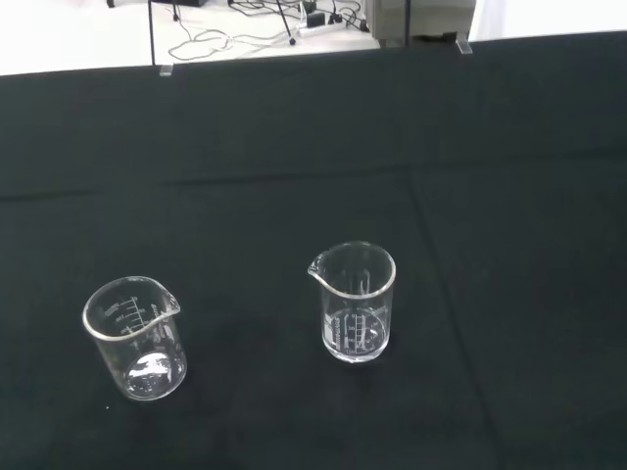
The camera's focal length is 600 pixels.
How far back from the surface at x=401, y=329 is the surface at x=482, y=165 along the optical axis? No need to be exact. 188mm
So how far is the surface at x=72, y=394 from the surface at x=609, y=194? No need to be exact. 627mm
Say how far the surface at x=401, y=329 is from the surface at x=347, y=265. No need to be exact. 96mm
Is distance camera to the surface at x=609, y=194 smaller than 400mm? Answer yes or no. no
